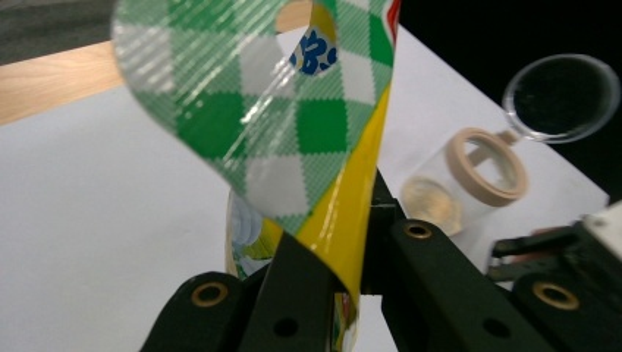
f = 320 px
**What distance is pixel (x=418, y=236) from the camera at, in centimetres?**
Looks like 7.4 centimetres.

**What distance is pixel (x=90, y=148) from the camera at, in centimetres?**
Looks like 26.6 centimetres.

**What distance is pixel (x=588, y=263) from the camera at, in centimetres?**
Looks like 21.1 centimetres.

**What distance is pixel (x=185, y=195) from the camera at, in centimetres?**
Looks like 27.3 centimetres.

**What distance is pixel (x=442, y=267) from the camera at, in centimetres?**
Looks like 6.3 centimetres.

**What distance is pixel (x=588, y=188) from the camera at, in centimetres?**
Looks like 49.2 centimetres.

